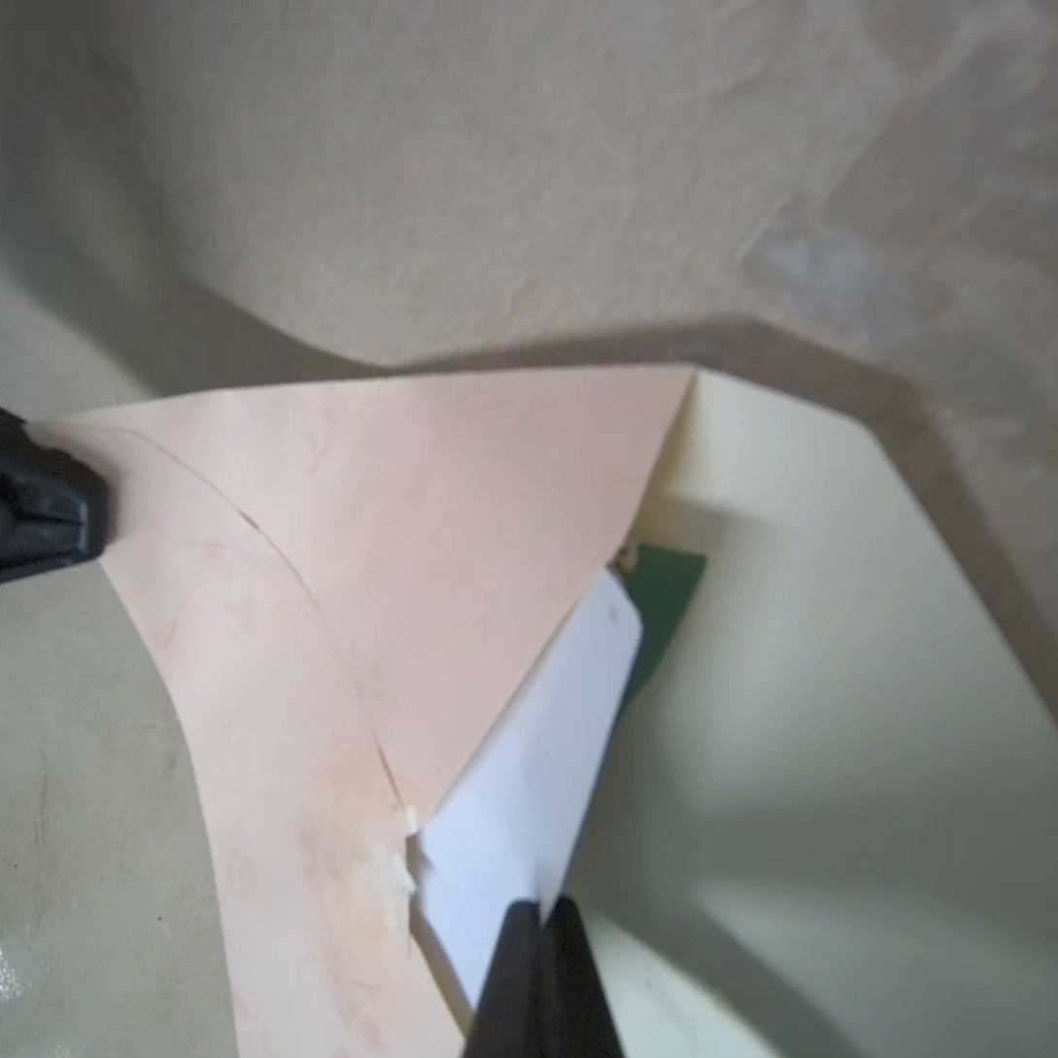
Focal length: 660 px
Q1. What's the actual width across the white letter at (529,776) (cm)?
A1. around 1.8 centimeters

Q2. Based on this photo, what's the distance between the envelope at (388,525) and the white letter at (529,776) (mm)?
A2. around 41 millimeters

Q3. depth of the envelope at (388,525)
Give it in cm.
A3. around 10.1 centimeters

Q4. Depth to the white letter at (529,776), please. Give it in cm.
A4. around 9.6 centimeters

